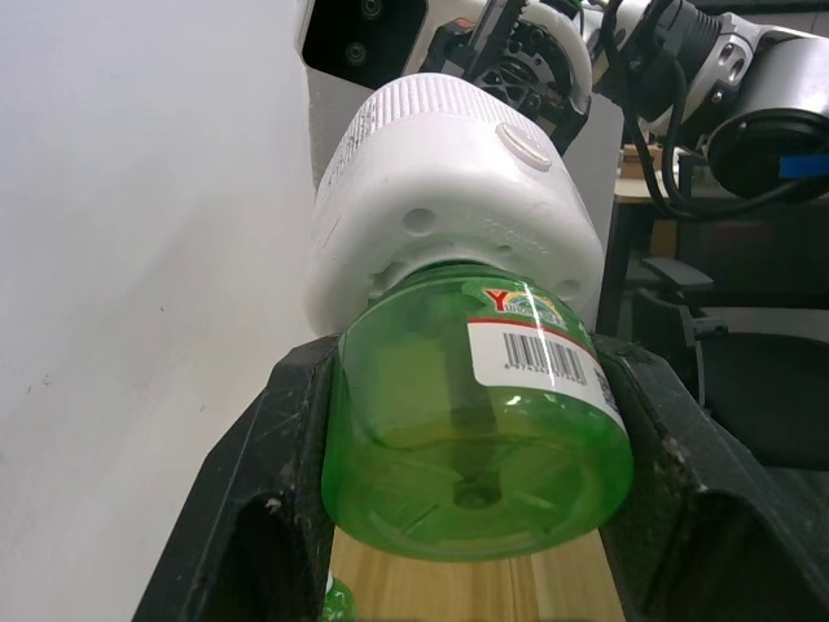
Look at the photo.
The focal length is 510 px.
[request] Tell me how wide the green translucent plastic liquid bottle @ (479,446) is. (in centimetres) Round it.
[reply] Roughly 4 centimetres.
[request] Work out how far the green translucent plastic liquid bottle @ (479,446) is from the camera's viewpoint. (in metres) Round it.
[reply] 0.06 metres or so.
